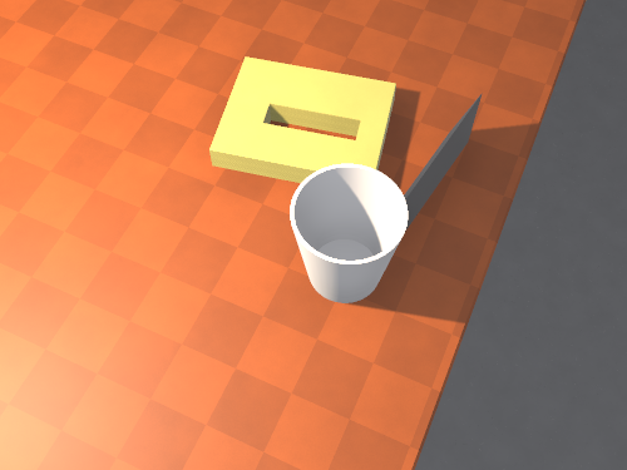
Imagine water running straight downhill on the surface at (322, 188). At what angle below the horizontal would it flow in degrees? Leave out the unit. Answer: 82
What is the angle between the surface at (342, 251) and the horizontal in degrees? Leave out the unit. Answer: 0
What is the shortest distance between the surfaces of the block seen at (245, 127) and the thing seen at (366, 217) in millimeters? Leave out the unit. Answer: 39
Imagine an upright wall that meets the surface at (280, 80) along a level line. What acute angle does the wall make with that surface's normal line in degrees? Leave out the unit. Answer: 0
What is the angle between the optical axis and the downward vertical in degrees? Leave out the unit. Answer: 30
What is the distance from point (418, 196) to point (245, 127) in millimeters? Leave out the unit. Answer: 159
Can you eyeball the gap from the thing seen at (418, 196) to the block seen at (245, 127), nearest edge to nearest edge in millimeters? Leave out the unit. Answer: 21
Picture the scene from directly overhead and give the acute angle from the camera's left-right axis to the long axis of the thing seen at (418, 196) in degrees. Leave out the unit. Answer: 56
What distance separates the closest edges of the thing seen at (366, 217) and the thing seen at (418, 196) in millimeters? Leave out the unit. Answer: 12
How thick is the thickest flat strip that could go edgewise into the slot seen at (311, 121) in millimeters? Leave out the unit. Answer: 22
